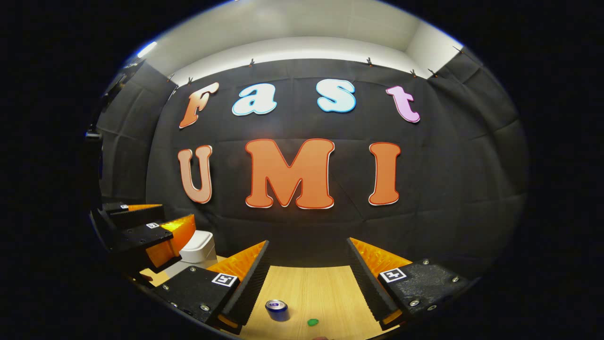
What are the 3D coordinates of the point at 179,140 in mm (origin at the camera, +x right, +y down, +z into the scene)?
(-698, -214, 613)

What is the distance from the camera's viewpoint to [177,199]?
57.2cm

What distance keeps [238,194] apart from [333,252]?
0.49 metres

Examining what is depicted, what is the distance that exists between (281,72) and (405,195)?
0.99m

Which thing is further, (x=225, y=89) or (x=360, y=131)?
(x=225, y=89)

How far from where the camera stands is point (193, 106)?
65.3cm

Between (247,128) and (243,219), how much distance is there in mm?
451

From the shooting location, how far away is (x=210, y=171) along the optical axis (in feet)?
1.93

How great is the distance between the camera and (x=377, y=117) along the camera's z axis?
1.988ft

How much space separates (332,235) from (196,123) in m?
0.93

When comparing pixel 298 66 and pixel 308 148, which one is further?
pixel 298 66

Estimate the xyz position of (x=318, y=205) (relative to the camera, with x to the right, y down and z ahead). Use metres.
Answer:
(0.058, 0.133, 0.563)

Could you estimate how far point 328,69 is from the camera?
67.7 centimetres

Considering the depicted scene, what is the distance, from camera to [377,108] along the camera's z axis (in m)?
0.62

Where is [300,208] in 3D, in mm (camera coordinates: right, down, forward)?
(-8, 149, 567)

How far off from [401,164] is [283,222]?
23.04 inches

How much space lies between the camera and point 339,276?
0.50 m

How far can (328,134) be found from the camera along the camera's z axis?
0.59 m

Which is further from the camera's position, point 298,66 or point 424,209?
point 298,66

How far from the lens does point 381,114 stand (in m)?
0.61

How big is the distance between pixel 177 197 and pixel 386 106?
120.7 cm
